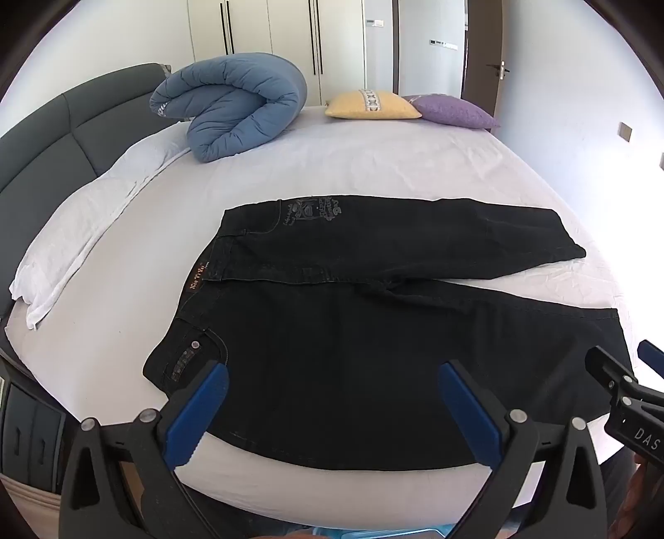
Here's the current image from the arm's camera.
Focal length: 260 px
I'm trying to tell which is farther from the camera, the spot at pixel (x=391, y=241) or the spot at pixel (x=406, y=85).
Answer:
The spot at pixel (x=406, y=85).
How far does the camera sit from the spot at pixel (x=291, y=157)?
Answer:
Roughly 71.6 cm.
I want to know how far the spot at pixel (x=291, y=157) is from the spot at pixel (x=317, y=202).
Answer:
Roughly 35.2 cm.
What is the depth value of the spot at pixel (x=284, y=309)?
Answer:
Roughly 32.6 cm.
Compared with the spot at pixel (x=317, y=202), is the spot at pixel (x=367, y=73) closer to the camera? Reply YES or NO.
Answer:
NO.
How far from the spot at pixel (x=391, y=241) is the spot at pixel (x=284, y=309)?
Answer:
Roughly 19.4 cm.
